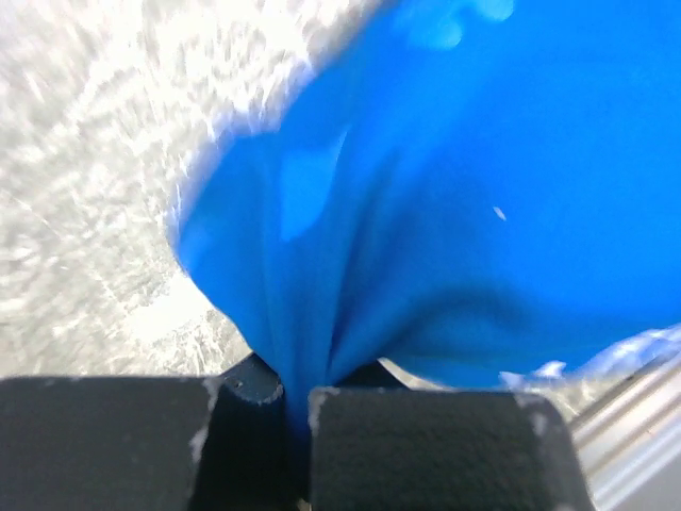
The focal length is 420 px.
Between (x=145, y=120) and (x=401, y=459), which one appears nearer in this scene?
(x=401, y=459)

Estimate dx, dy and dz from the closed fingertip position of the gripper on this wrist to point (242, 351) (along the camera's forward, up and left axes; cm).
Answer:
(24.6, -7.1, 8.6)

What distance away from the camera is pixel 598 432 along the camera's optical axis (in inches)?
17.25

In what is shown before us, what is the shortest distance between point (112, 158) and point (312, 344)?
0.376 m

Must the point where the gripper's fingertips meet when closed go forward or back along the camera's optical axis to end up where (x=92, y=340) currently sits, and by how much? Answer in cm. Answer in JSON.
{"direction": "forward", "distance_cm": 22.9}

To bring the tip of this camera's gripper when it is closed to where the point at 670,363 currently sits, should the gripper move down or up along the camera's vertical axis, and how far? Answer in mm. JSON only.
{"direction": "down", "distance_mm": 99}

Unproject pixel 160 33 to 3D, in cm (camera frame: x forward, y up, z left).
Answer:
(40.5, 22.1, 17.6)

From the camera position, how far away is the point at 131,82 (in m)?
0.398

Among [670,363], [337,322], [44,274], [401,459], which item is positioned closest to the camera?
[401,459]

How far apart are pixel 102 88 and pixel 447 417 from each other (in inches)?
18.32

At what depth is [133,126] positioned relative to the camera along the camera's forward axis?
0.396 m

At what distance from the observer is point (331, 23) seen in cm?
43.0

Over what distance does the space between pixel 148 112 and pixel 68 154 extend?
0.083 m

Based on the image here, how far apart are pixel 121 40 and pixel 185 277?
0.781 ft

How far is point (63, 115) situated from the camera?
38.8 centimetres

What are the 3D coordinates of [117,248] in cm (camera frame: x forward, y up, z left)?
(38.6, 0.9, 20.7)

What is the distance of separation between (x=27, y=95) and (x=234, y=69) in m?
0.193

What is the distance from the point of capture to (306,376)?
0.267 ft

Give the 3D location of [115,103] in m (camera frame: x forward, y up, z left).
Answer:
(0.395, 0.148, 0.214)

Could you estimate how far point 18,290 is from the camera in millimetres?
372

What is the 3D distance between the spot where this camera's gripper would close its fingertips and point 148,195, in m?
0.310

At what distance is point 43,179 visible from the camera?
381mm

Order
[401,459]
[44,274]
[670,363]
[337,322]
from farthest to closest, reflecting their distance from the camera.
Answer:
[670,363], [44,274], [337,322], [401,459]

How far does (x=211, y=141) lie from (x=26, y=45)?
0.625ft

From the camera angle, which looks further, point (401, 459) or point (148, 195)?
point (148, 195)

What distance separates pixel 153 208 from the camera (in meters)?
0.393
